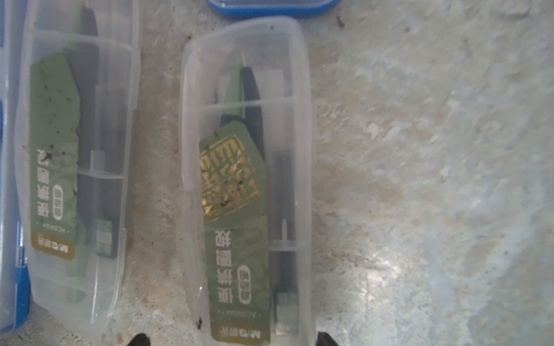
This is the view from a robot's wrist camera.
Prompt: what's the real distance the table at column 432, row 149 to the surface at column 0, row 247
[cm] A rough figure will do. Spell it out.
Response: eighteen centimetres

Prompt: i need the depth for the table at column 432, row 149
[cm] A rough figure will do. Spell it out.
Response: ten centimetres

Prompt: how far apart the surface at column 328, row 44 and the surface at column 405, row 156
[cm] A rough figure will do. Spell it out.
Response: five centimetres

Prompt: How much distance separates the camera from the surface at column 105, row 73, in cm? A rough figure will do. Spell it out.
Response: nine centimetres

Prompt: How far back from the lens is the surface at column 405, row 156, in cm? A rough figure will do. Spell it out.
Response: ten centimetres

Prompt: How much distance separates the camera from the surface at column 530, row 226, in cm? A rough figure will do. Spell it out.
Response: ten centimetres

